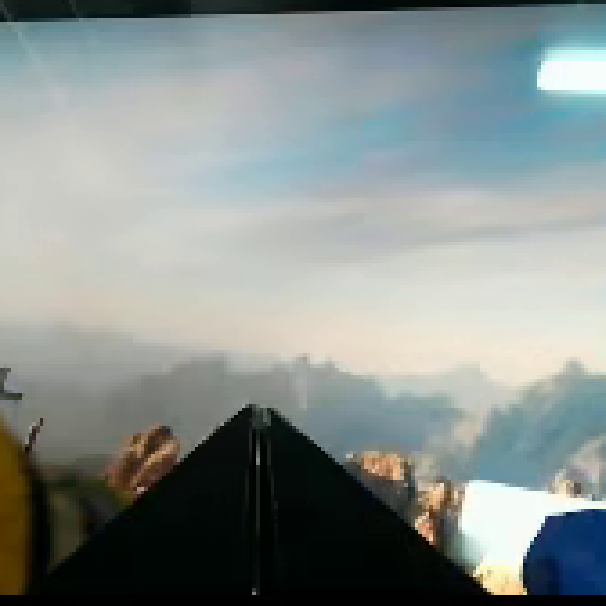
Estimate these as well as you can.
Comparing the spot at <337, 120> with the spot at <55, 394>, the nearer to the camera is the spot at <55, 394>.
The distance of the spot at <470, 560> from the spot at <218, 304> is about 30 cm.
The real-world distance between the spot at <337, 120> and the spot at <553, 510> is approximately 44 cm.
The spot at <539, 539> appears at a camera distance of 53 cm.
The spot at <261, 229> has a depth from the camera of 75 cm.
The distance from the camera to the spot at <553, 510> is 54 cm.
